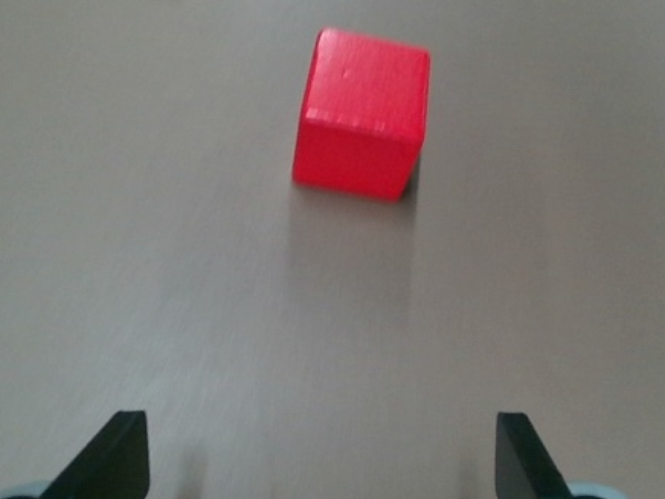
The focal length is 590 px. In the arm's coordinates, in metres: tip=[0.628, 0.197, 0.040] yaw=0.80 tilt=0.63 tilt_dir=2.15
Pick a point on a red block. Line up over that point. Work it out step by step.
Red block: at (363, 106)
Where the gripper would land: (309, 450)
Gap right in the image ≈ 0.014 m
Gap up in the image ≈ 0.119 m
Image right, in the arm's axes = (cos(yaw), sin(yaw)) = (cos(0.80), sin(0.80)) = (0.697, 0.717)
Image up, in the arm's axes = (-sin(yaw), cos(yaw)) = (-0.717, 0.697)
Move = gap right * image right + gap up * image up = 0.014 * (0.697, 0.717) + 0.119 * (-0.717, 0.697) = (-0.076, 0.093) m
Goal = tip + move = (0.628, 0.197) + (-0.076, 0.093) = (0.552, 0.290) m
Distance to move = sqrt((-0.076)^2 + 0.093^2) = 0.120 m
Already lined up (within 0.02 m)? 0.120 >= 0.02, so no
